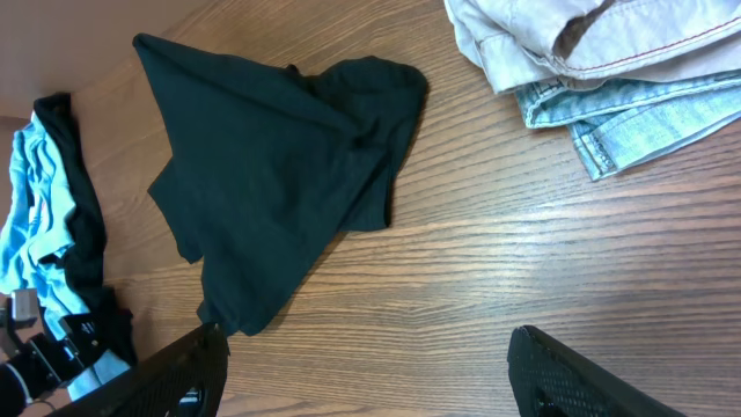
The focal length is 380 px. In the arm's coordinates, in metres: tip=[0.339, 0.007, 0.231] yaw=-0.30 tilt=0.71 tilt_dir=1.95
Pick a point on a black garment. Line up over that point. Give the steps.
Black garment: pixel (290, 140)
Spot straight below the gripper: (509, 277)
Offset right in the picture ≈ -0.210 m
Offset up in the picture ≈ 0.133 m
Picture right, in the arm's axes = (cos(yaw), sin(yaw)) = (cos(-0.30), sin(-0.30)) = (0.955, -0.296)
Picture up, in the arm's axes = (-sin(yaw), cos(yaw)) = (0.296, 0.955)
Move = offset right × picture right + offset up × picture up = -0.210 × (0.955, -0.296) + 0.133 × (0.296, 0.955) = (-0.161, 0.189) m
Goal = tip + move = (0.339, 0.007) + (-0.161, 0.189) = (0.178, 0.196) m
Distance to move = √((-0.161)² + 0.189²) = 0.248 m
Already lined up (within 0.02 m)? 0.248 ≥ 0.02, so no
